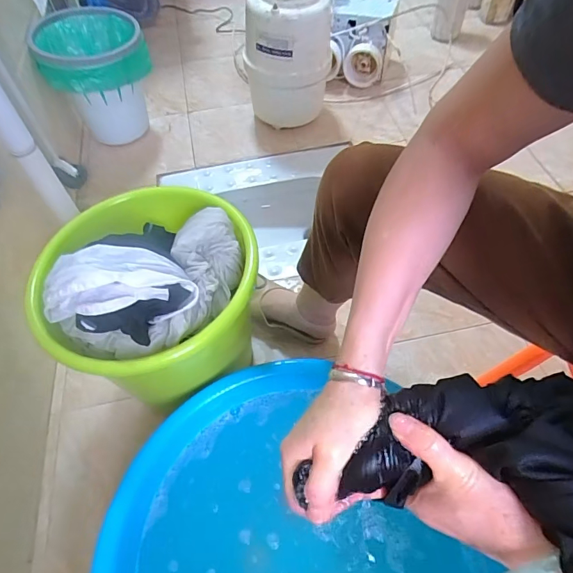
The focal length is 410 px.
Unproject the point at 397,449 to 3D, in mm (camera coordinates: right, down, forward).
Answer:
(80, 117, 298)

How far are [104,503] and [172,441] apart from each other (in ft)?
0.735

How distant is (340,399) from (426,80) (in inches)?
51.81

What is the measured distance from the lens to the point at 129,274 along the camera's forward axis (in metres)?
0.493

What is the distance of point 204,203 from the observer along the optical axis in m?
0.675

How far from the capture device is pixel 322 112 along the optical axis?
1236mm

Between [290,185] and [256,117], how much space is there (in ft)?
0.771

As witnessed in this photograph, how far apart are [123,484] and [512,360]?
1.976 ft

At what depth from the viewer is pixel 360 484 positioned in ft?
0.990

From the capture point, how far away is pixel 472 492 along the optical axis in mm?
279

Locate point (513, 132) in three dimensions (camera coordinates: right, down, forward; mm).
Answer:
(170, -115, 310)

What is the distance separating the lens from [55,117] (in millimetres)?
1058

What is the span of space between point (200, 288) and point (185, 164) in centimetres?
72.1

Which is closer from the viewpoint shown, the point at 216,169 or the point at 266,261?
the point at 266,261

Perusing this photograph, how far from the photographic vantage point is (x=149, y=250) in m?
0.527

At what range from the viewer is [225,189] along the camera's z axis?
1124 millimetres

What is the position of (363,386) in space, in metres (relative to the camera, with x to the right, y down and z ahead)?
(0.059, 0.076, 0.316)

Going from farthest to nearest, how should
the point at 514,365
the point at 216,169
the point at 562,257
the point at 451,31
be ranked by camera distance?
the point at 451,31 → the point at 216,169 → the point at 514,365 → the point at 562,257

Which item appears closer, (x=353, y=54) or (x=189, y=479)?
(x=189, y=479)

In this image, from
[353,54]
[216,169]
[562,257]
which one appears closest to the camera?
[562,257]

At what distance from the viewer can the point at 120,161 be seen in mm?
1164

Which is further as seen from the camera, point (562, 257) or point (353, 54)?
point (353, 54)

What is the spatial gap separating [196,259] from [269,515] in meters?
0.370
